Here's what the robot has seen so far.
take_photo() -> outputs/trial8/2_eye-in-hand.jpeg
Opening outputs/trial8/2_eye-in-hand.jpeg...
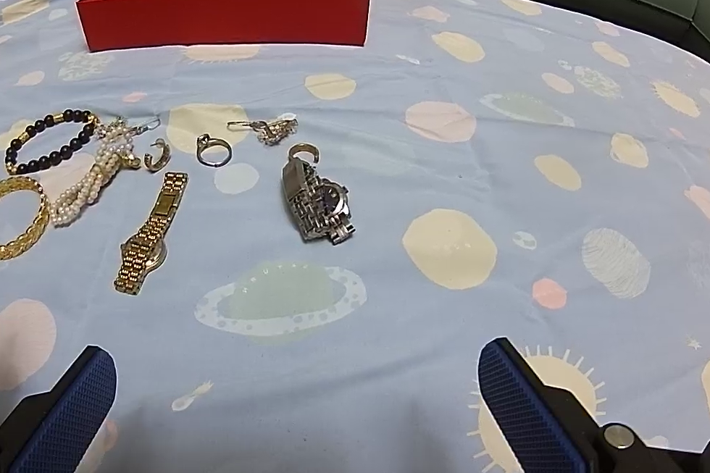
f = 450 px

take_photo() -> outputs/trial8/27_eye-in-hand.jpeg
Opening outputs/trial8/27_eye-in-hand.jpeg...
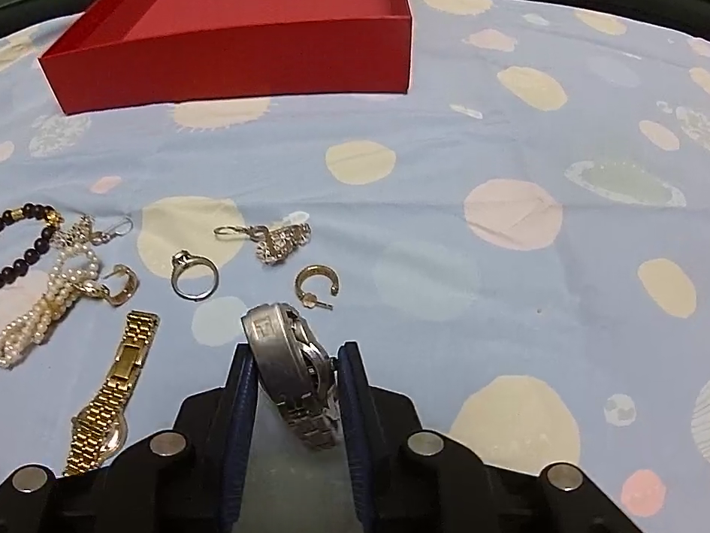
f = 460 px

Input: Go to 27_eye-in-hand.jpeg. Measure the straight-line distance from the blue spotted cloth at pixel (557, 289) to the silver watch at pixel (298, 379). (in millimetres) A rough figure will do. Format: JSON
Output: {"value_mm": 119}
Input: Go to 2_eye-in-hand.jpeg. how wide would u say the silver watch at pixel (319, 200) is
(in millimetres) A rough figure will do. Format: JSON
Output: {"value_mm": 29}
